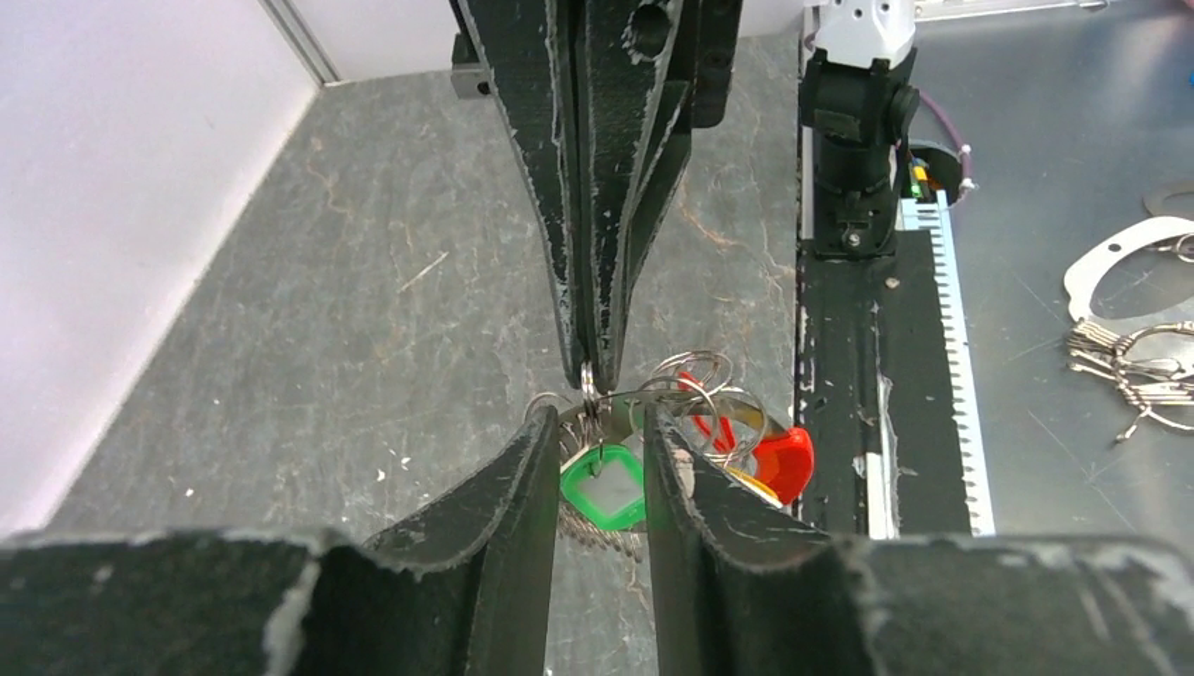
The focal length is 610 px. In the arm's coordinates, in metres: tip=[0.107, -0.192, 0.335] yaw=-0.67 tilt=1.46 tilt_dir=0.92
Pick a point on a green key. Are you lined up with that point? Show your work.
Green key: pixel (603, 493)
Where the gripper would land if it went straight down: (606, 429)
Error right in the picture ~ -0.005 m
Error up in the picture ~ -0.012 m
Picture right, in the arm's axes = (cos(yaw), sin(yaw)) = (cos(-0.67), sin(-0.67)) = (0.784, -0.621)
Picture up, in the arm's axes = (-sin(yaw), cos(yaw)) = (0.621, 0.784)
Move = error right * picture right + error up * picture up = -0.005 * (0.784, -0.621) + (-0.012) * (0.621, 0.784) = (-0.011, -0.006) m
Goal = tip + move = (0.107, -0.192) + (-0.011, -0.006) = (0.096, -0.198) m
Length of the move = sqrt((-0.011)**2 + (-0.006)**2) = 0.013 m
Lined up (within 0.02 m)? 0.013 < 0.02, so yes
